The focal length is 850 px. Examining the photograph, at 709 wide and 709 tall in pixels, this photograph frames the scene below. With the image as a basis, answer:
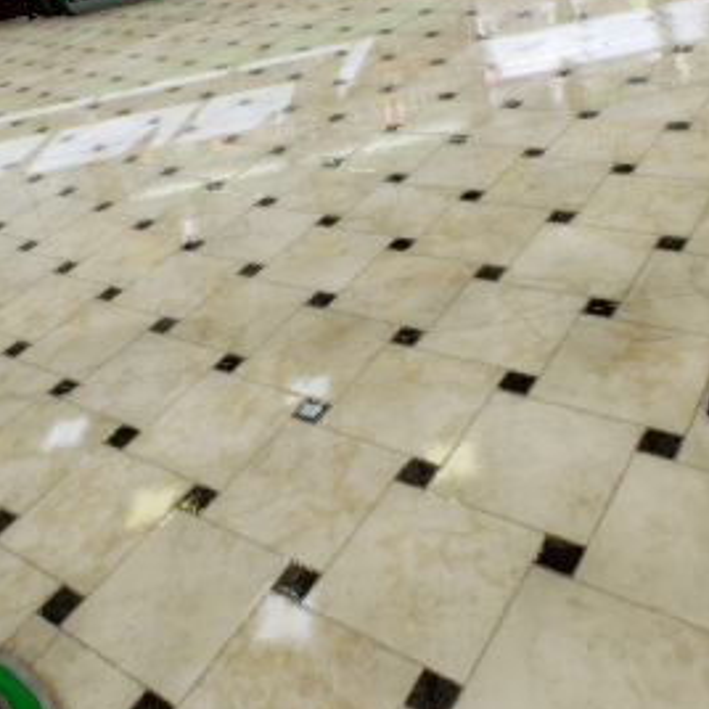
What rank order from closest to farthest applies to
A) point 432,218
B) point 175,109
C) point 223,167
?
1. point 432,218
2. point 223,167
3. point 175,109

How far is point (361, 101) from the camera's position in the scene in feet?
15.8

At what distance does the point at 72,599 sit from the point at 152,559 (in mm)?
219

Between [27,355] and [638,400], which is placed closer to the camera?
[638,400]

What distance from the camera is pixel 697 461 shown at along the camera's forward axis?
88.4 inches

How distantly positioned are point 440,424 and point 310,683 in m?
0.83

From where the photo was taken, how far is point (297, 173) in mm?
4166

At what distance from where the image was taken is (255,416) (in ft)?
8.91

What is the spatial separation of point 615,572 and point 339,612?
0.63 metres

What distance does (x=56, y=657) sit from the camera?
7.04 feet

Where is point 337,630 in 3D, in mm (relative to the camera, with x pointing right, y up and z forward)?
(-51, -606, 2060)

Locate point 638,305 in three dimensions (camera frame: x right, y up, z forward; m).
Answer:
(0.89, 0.18, 2.78)

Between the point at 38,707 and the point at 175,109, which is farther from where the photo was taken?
the point at 175,109

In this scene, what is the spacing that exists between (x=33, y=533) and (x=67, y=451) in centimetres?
33

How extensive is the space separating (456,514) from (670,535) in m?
0.49

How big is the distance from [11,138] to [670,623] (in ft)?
17.4

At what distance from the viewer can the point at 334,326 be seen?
119 inches

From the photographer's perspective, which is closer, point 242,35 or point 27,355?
point 27,355

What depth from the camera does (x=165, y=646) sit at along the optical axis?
6.93ft

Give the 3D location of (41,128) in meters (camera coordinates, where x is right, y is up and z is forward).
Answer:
(-2.27, 1.64, 5.75)

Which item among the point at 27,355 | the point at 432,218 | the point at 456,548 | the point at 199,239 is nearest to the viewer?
the point at 456,548

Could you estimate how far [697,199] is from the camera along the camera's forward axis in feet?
10.5

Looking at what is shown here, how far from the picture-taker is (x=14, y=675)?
6.56 ft
